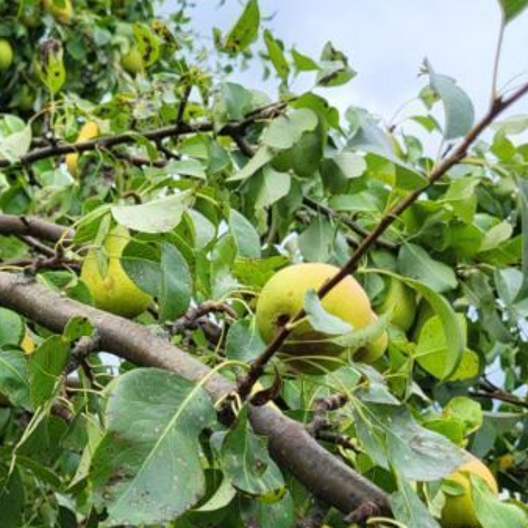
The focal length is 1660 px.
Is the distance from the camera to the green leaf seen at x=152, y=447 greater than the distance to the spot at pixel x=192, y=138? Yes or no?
No

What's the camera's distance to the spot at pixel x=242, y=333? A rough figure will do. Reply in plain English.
Measured from the camera, the spot at pixel x=242, y=333 is 95 cm away.

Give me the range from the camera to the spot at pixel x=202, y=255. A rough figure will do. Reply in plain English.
From where the picture was taken, the spot at pixel x=202, y=255 is about 105 cm away.

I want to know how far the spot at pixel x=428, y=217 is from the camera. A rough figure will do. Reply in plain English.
In this image, the depth of the spot at pixel x=428, y=217 is roughly 122 cm.

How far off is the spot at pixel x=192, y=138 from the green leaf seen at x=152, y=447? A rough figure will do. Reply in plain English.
The spot at pixel x=192, y=138 lies at a distance from the green leaf seen at x=152, y=447 of about 55 cm.

